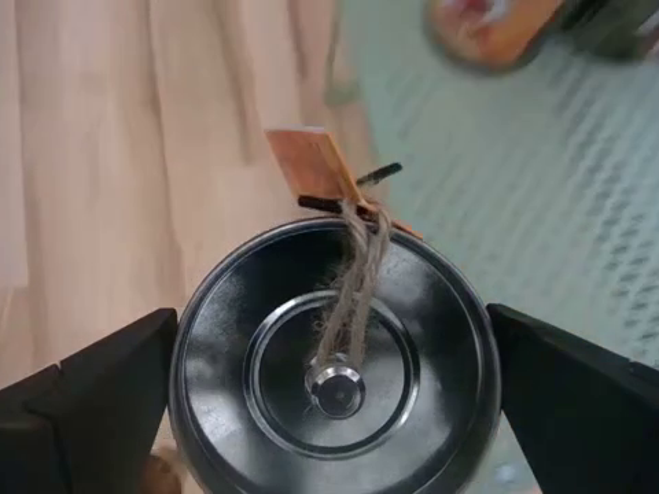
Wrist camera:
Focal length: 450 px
**depth of the round silver-lidded tin at column 332, row 360
Answer in a sentence.**
That's 98 mm.

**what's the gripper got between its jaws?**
round metal lid-like object with a knob

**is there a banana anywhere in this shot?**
No, there's no banana in view.

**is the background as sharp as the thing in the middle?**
No, the background is noticeably blurrier than the thing in the middle.

**From the camera's point of view, which is nearer: the point at column 501, row 376 or the point at column 632, row 91? Answer in a sentence.**
The nearer one is the point at column 501, row 376.

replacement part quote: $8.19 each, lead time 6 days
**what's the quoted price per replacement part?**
The quoted price is $8.19 each.

**Compare the point at column 239, row 132 with the point at column 186, row 398: which one is closer to the camera? Answer in a sentence.**
The point at column 186, row 398 is the nearer one.

